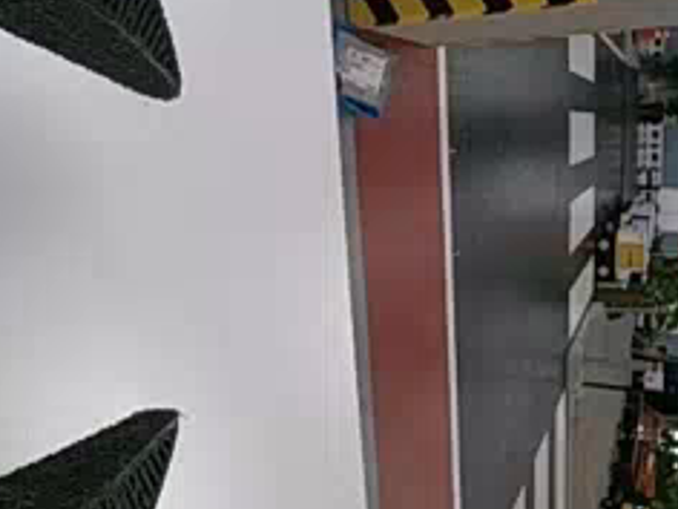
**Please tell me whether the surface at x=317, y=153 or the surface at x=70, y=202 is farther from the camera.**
surface at x=317, y=153

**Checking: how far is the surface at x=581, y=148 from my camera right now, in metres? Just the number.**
6.97

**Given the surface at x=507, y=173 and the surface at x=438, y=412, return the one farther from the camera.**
surface at x=507, y=173

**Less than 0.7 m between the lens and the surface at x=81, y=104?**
yes

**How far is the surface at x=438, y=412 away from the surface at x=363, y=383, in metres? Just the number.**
0.86

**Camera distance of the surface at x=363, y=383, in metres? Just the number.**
2.53

